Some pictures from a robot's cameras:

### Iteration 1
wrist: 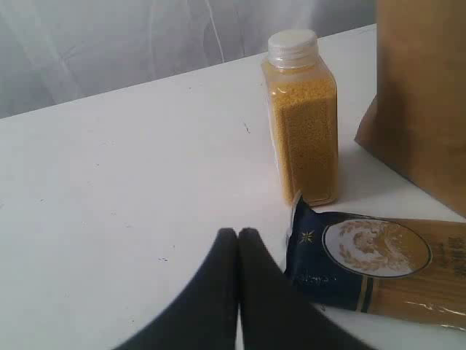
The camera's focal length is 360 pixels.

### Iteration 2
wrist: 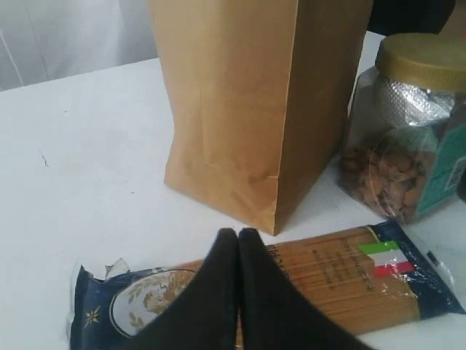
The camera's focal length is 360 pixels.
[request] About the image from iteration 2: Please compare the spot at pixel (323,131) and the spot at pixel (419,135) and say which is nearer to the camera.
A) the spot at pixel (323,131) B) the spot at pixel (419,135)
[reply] B

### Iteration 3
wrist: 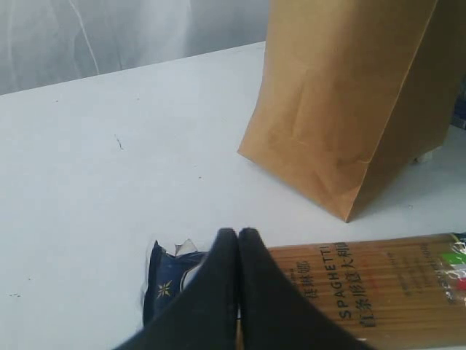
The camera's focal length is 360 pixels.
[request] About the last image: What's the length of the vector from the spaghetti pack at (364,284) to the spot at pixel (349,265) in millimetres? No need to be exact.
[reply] 18 mm.
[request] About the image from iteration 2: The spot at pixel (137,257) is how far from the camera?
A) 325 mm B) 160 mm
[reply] A
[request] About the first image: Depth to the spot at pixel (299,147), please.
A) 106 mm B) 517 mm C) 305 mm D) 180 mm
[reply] C
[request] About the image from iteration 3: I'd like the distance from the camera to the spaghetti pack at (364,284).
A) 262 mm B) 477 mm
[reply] A
